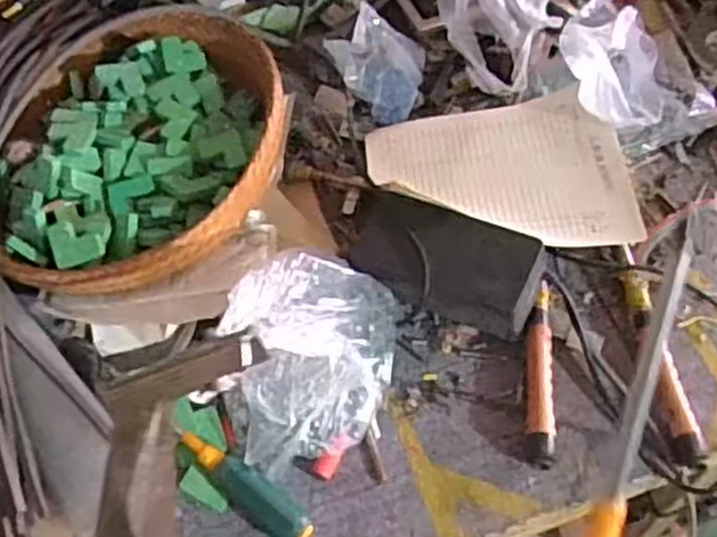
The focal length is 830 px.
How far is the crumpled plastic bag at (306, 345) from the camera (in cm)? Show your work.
Edges: (282, 252), (282, 475)
Actual size ≈ 18.4 cm
Size in pixels = 475 − 252 = 223 px
Distance from the camera = focal length × actual size / size in pixels = 830 × 18.4 / 223 = 68.5 cm
